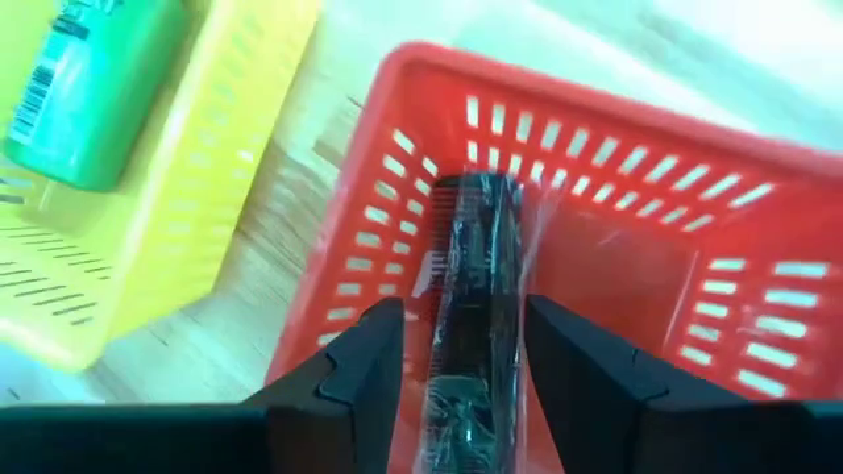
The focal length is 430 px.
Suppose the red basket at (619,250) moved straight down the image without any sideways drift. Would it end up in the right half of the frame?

yes

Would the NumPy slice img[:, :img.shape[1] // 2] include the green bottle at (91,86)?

yes

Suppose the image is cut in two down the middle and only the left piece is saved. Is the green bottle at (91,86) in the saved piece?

yes

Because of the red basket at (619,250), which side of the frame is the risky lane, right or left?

right

